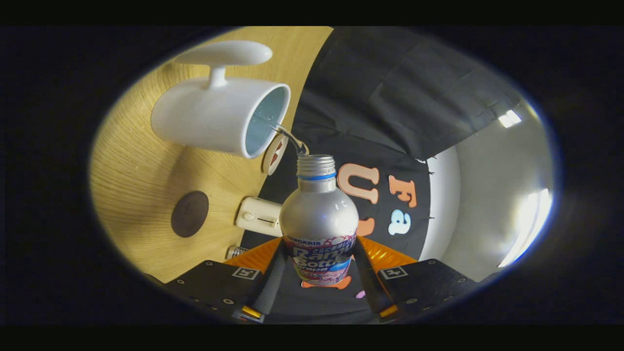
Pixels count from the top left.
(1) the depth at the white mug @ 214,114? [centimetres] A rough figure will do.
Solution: Estimated at 6 cm.
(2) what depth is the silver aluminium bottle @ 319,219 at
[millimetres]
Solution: The depth is 103 mm.
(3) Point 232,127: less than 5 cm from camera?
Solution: no
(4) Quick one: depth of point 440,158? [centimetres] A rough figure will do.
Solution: I'd estimate 140 cm.
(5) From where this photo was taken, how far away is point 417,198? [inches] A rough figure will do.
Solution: I'd estimate 40 in.
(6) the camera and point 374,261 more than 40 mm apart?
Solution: yes
